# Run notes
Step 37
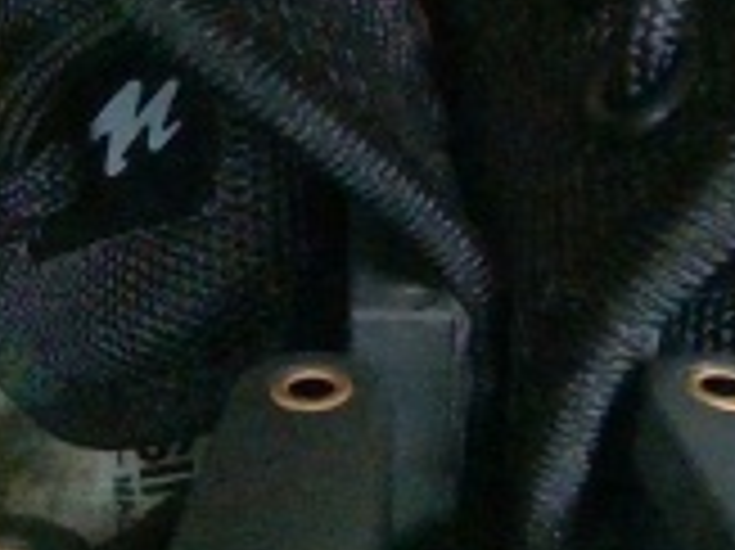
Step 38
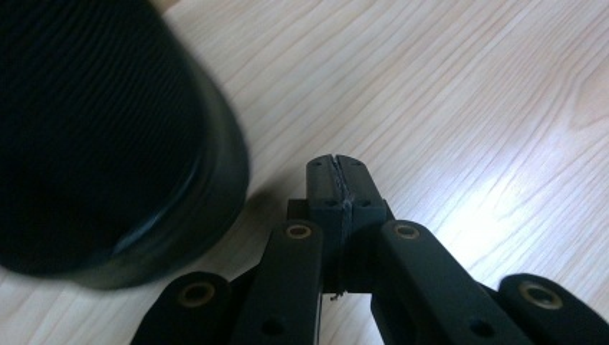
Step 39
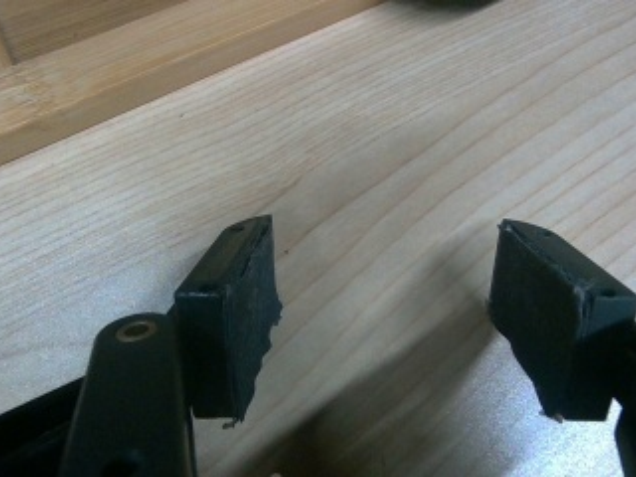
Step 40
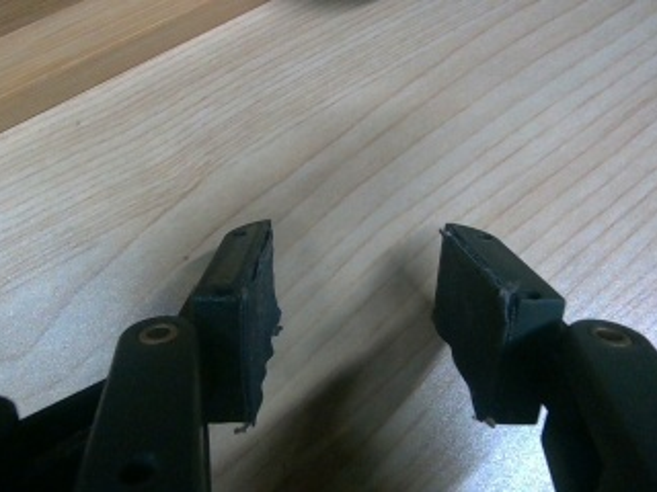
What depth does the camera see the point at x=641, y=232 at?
12.1 cm
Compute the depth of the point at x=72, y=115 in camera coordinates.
12.6 cm
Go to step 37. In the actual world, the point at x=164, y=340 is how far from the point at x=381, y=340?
2.2 cm
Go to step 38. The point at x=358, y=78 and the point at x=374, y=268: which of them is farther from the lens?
the point at x=358, y=78
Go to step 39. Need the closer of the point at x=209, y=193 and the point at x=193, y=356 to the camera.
the point at x=193, y=356
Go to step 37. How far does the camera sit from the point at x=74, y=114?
9.7 cm
